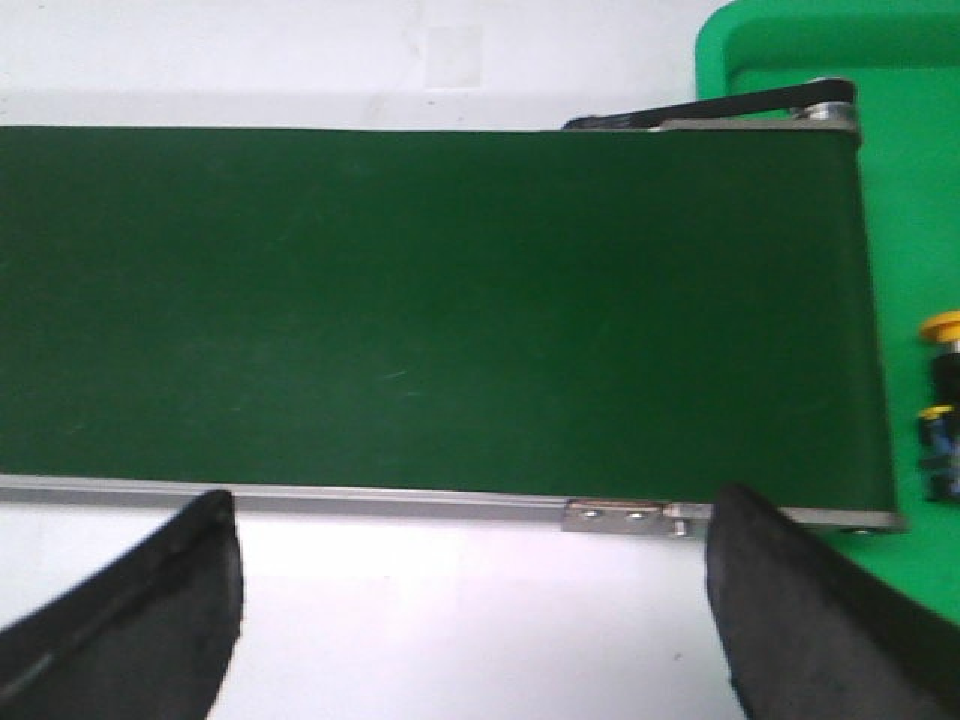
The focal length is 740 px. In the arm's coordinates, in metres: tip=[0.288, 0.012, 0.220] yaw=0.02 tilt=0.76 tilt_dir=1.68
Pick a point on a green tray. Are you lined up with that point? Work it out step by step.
Green tray: pixel (897, 48)
Where the gripper would land, going straight down: (537, 611)
Offset right in the image: about 0.196 m
Offset up in the image: about 0.264 m
Image right, in the arm's axes = (cos(yaw), sin(yaw)) = (cos(0.02), sin(0.02)) = (1.000, 0.020)
Image up, in the arm's axes = (-sin(yaw), cos(yaw)) = (-0.020, 1.000)
Move = offset right * image right + offset up * image up = 0.196 * (1.000, 0.020) + 0.264 * (-0.020, 1.000) = (0.191, 0.268) m
New position = tip + move = (0.288, 0.012) + (0.191, 0.268) = (0.479, 0.280) m
Length of the move = sqrt(0.191^2 + 0.268^2) = 0.329 m
Lined up (within 0.02 m)? 0.329 >= 0.02, so no
